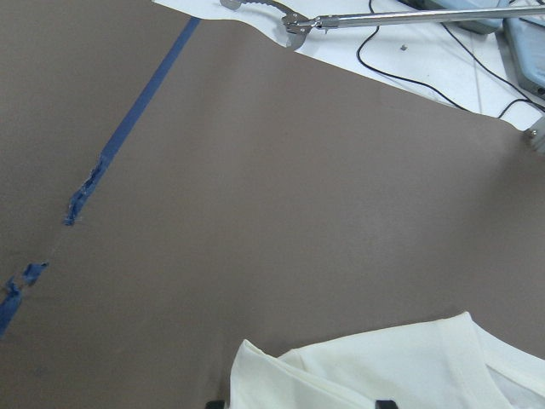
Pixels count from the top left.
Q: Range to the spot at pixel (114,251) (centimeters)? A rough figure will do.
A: It's roughly 25 cm from the lens.
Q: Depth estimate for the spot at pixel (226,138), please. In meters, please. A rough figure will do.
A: Depth: 0.32 m.
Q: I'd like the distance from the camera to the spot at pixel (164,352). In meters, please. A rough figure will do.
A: Close to 0.23 m.
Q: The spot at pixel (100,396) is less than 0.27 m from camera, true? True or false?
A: true
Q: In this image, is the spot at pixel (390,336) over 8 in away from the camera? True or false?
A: true
